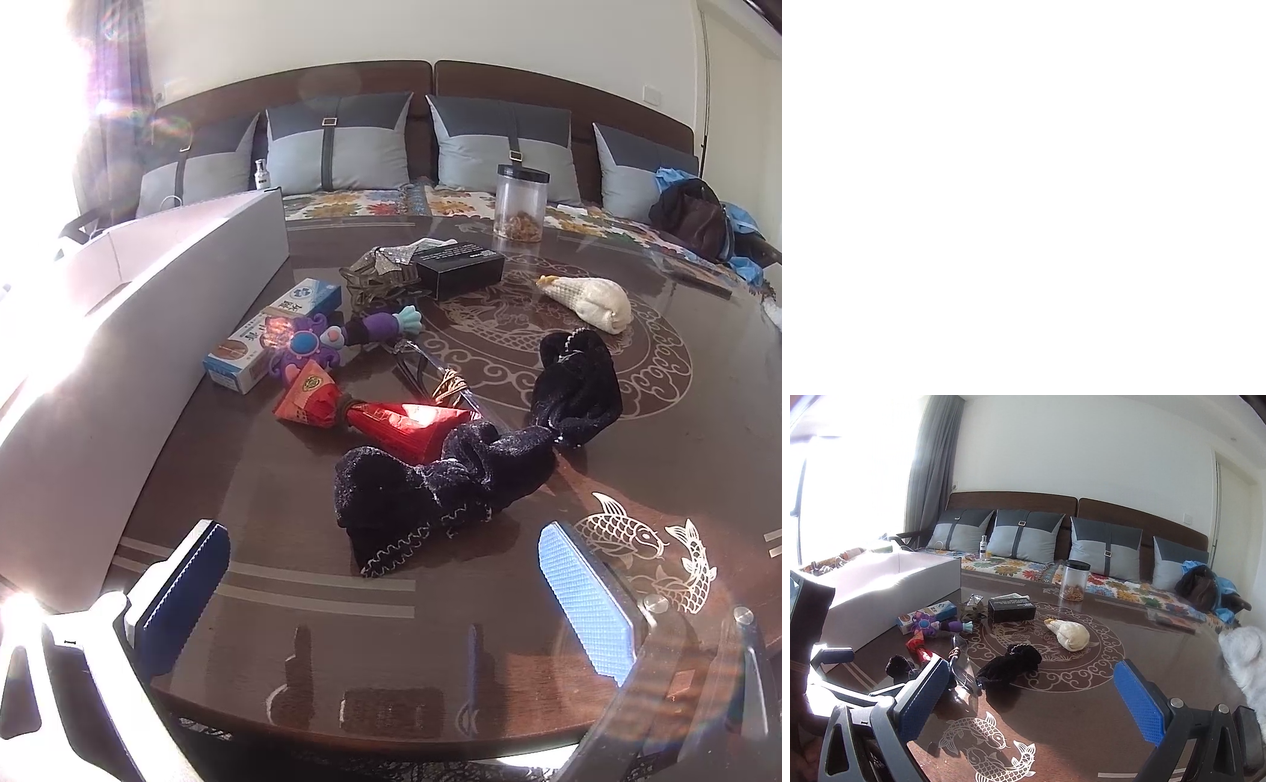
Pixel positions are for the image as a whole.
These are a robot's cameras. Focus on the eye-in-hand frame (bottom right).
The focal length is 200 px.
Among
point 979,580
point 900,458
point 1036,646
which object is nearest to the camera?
point 1036,646

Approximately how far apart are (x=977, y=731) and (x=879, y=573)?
0.66m

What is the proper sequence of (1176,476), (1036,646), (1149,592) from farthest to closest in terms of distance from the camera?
(1176,476) > (1149,592) > (1036,646)

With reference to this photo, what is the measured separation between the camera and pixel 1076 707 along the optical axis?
0.23 metres

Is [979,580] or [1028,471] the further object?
[1028,471]

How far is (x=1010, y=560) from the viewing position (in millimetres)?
1423

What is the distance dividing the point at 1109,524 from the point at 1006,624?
1310 mm

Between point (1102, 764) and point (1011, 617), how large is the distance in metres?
0.35

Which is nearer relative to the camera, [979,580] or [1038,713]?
[1038,713]

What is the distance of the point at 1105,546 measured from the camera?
132.8 cm

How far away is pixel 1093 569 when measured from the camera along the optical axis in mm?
1340

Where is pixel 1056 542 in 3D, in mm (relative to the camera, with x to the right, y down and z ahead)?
(227, -375, 1544)

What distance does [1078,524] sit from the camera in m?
1.42

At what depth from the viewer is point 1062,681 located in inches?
11.06

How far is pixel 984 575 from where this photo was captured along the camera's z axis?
0.77 metres

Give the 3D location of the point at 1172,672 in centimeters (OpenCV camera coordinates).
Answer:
(29.8, 16.7, 29.7)

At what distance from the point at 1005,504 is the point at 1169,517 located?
4.841 feet

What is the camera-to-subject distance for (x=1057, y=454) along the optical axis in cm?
149.0

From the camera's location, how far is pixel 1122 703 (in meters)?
0.24

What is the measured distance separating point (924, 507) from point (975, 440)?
0.93 m

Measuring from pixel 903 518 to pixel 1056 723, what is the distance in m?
2.15

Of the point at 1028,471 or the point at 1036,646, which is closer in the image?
the point at 1036,646

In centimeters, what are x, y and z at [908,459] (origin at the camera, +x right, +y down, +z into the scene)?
(-128.8, -142.8, 150.9)
